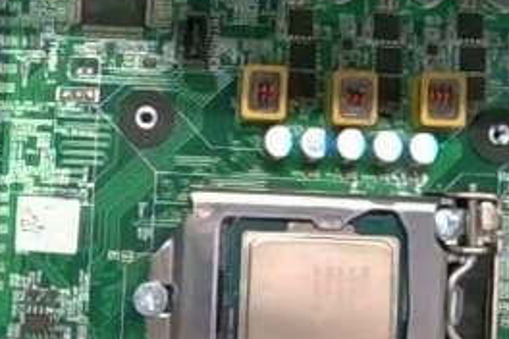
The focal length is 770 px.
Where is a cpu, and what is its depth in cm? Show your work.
Position in the image: (326, 299)
Edges: (241, 305), (396, 311)
Size in pixels = √((396 − 241)² + (311 − 305)²) = 155 px
Physical size ≈ 3.1 cm
Distance from the camera = focal length × physical size ÷ size in pixels = 770 × 3.1 ÷ 155 = 15.4 cm
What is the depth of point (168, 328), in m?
0.160
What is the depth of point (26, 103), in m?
0.163
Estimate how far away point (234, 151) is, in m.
0.162
